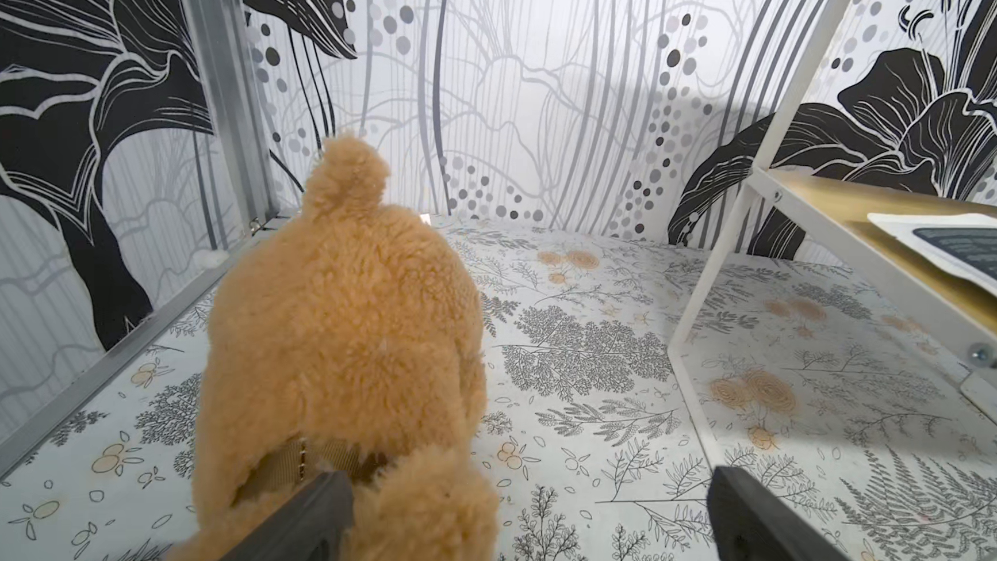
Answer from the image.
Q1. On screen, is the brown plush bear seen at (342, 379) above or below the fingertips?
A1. Above.

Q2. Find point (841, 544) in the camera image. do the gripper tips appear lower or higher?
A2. Higher.

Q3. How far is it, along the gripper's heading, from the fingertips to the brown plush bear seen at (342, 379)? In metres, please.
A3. Approximately 0.037 metres.

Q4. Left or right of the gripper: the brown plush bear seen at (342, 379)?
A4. Left.

